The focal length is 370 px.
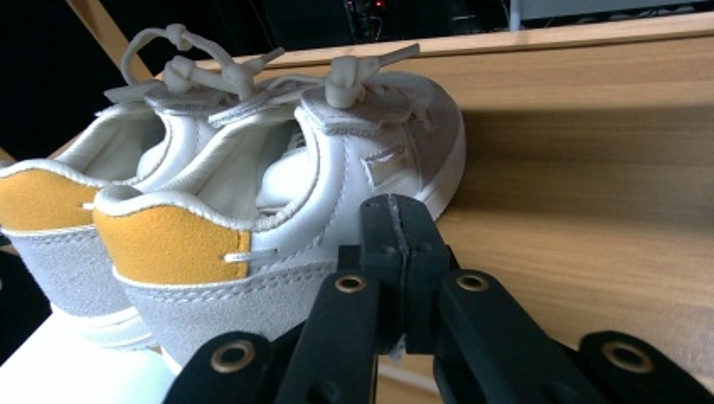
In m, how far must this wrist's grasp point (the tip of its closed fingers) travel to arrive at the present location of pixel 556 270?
0.062

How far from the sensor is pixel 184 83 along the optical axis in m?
0.155

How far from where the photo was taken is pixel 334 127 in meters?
0.104

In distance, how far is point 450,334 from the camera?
6.9 centimetres

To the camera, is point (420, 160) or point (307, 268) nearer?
point (307, 268)

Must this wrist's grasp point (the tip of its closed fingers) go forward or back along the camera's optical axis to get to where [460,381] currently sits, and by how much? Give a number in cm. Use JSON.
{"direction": "back", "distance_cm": 4.8}

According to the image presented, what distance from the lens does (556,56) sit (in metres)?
0.213

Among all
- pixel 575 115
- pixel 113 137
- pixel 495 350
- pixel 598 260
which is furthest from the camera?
pixel 575 115

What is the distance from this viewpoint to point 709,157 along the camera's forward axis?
139 millimetres

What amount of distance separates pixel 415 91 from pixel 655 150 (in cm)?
10.1

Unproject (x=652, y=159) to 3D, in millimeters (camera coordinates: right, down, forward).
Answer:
(118, -17, 145)

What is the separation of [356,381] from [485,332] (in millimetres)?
22

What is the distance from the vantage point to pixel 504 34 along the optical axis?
24.2cm

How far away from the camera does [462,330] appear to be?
0.201 ft

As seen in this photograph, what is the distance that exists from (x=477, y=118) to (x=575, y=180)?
0.203ft

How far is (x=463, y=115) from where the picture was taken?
197 mm

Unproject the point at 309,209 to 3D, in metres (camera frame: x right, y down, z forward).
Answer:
(-0.013, 0.002, 0.097)

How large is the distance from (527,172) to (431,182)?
5.6 cm

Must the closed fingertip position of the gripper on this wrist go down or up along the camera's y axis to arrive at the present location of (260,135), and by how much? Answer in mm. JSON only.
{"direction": "up", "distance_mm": 31}

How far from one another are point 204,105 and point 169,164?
0.104 ft

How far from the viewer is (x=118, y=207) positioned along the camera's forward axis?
0.105m

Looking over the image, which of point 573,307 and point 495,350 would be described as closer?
point 495,350

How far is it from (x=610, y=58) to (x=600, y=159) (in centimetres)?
8.5

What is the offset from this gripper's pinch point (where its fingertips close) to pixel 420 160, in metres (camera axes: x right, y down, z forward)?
(0.013, -0.020, 0.013)

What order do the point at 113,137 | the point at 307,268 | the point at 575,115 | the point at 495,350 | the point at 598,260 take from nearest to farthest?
the point at 495,350 → the point at 307,268 → the point at 598,260 → the point at 113,137 → the point at 575,115

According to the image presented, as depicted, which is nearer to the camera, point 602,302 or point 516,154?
point 602,302

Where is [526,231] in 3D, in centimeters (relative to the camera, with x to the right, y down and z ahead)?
(6.4, 1.1, 13.7)
